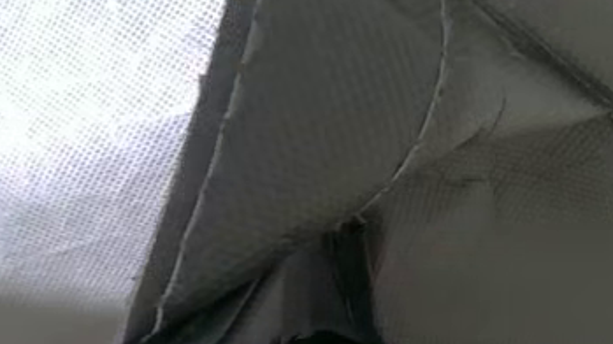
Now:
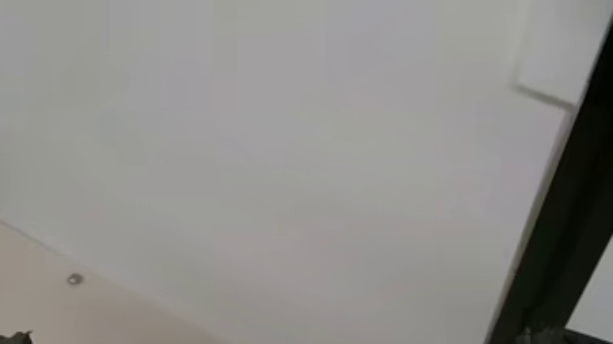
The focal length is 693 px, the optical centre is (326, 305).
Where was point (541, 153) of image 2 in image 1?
out of view
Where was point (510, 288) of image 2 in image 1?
out of view
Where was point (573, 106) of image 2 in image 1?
out of view
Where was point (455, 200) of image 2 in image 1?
out of view
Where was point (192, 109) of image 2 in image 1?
out of view
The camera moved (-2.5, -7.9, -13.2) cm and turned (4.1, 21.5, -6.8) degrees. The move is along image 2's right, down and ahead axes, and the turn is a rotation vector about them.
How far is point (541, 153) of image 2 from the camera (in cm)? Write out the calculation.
Same point in image 1: out of view, so can't triangulate
Depth ≈ 35.6 cm
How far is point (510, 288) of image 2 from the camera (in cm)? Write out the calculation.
Same point in image 1: out of view, so can't triangulate
Depth ≈ 42.6 cm
